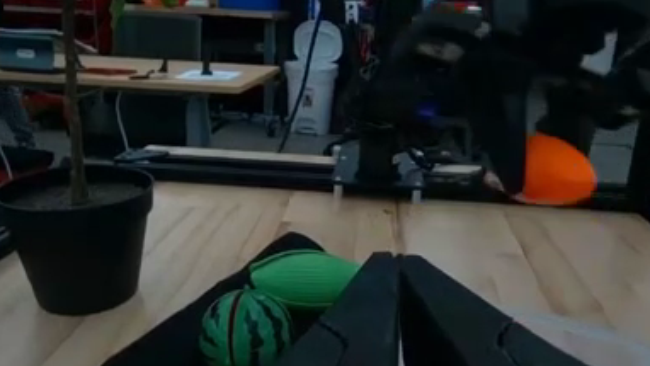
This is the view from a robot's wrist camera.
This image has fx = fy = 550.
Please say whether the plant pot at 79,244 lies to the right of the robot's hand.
No.
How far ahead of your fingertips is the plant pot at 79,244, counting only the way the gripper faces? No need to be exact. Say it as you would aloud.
Two hundred ninety-five millimetres.
